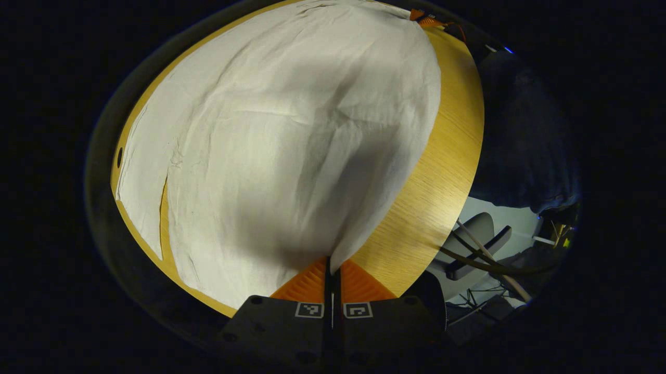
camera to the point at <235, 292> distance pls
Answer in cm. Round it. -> 14
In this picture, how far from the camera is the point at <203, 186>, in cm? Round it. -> 13
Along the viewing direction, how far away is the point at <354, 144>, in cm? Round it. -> 12
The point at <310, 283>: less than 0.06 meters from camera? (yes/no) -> No.
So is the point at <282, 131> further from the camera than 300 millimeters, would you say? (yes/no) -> No.
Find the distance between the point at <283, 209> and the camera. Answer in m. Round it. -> 0.12
